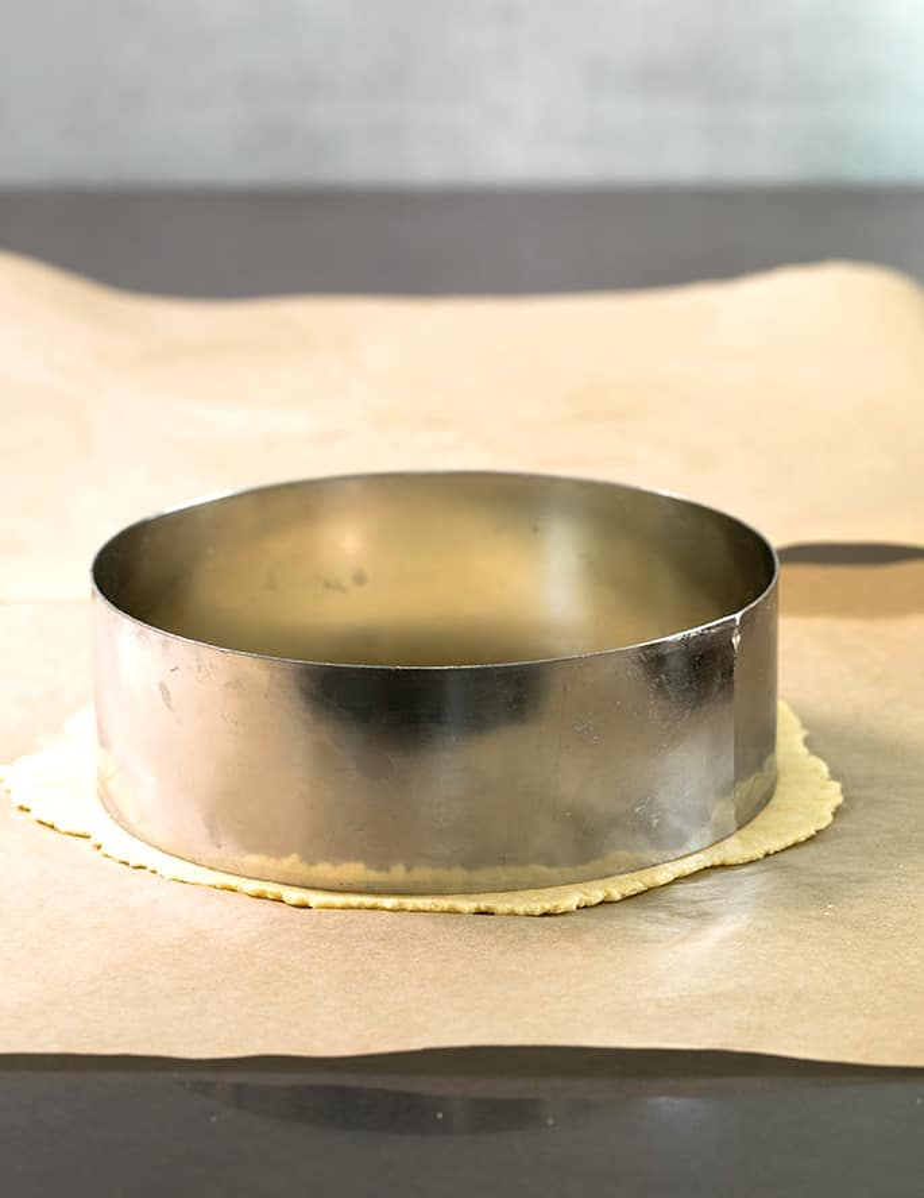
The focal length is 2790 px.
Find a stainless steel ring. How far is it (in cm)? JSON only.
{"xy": [433, 677], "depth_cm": 78.2}
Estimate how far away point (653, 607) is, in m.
0.983
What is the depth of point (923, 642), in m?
1.073
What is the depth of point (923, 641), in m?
1.075
